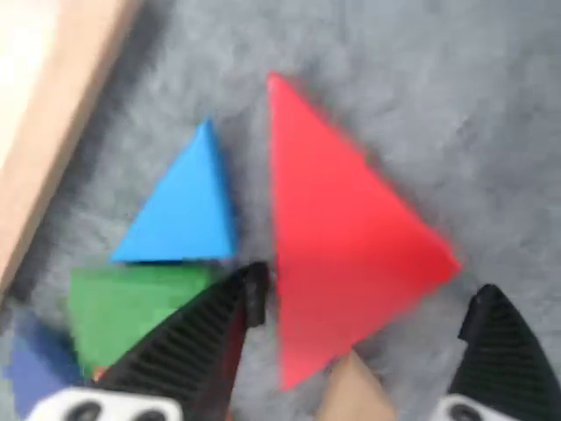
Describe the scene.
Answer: Several coloured pieces, including a large red triangle and a smaller blue one, lie on a mottled grey surface. Two black ridged gripper fingers reach in from the bottom, and a pale wooden edge shows at the upper left.
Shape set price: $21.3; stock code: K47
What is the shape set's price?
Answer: $21.3
Does the point at <250, 100> sit beyond the 20 cm mark from the camera? Answer in JSON.
Answer: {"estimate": false}
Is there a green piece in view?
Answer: Yes, there is a green piece at the lower left.
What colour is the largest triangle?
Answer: Bright red
Distance of the point at <369, 178> from the lens in cm? Answer in JSON.
Answer: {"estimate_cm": 9.4}
